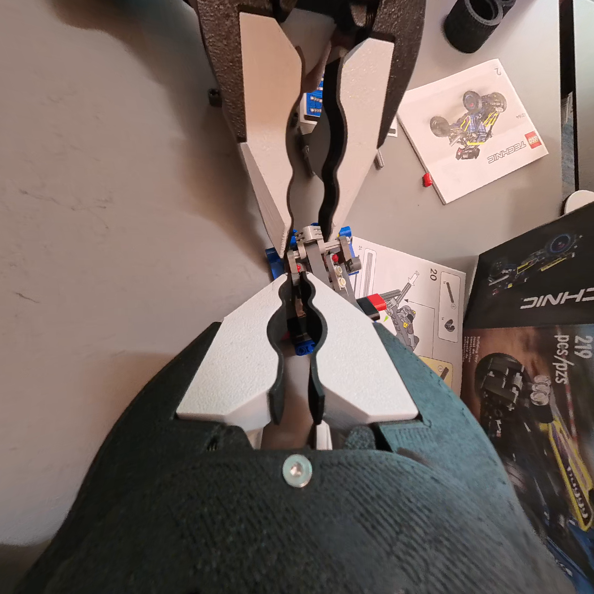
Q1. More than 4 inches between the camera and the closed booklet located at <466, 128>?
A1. Yes

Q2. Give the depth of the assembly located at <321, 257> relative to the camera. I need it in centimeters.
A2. 15.7 centimeters

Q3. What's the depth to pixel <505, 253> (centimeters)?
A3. 18.0 centimeters

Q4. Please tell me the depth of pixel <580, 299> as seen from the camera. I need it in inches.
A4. 4.8 inches

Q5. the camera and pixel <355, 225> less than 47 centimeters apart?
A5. Yes

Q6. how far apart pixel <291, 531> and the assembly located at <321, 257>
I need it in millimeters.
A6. 133 millimeters

